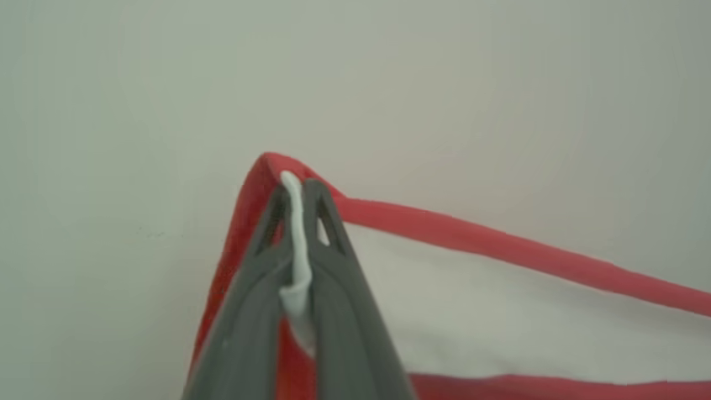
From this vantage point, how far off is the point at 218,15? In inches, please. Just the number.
10
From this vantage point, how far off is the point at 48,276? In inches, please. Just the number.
10
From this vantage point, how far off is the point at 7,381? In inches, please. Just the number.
10
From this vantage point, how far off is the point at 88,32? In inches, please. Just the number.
9
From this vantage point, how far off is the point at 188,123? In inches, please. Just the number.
10
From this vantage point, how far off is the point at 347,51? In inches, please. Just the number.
11
